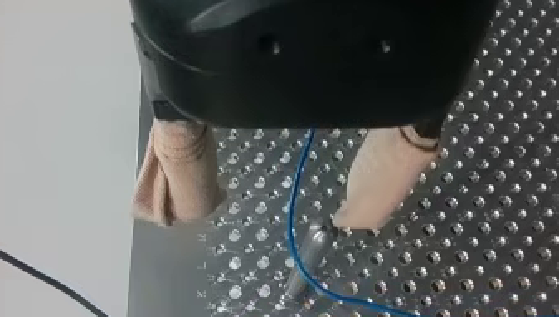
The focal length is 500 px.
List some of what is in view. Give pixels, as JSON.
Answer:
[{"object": "blue cable", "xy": [291, 209]}, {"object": "thin metal post", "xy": [311, 248]}]

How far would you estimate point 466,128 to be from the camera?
403mm

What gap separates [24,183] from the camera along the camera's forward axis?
1.253 ft

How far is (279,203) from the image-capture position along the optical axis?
1.212ft

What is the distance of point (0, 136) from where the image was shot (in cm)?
39.7

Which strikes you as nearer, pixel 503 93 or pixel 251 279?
pixel 251 279

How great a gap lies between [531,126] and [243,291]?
0.259 meters

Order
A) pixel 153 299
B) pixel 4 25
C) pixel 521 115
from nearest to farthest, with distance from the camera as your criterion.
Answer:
pixel 153 299 < pixel 521 115 < pixel 4 25

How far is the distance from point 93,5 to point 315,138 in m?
0.240

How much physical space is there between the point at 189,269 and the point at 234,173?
78mm

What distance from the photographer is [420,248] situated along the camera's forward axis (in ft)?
1.189

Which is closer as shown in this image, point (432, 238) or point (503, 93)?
point (432, 238)

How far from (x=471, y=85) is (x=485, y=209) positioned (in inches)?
4.18

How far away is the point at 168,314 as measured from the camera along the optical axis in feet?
1.095

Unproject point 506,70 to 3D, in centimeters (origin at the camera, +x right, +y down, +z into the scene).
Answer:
(18.6, -7.2, 42.7)

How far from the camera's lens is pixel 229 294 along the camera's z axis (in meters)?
0.342

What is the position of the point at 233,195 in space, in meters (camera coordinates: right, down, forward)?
(-0.034, 0.027, 0.370)

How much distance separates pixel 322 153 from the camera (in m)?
0.388
